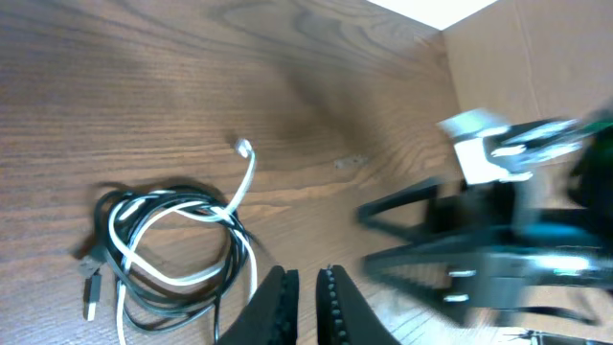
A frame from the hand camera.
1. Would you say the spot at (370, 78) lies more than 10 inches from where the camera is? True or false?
true
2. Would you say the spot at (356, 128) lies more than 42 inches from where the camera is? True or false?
false
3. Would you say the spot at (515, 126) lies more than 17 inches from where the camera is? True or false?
false
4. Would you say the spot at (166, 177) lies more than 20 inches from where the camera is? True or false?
false
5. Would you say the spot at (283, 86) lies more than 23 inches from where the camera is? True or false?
false
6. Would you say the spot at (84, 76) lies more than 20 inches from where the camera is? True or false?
false
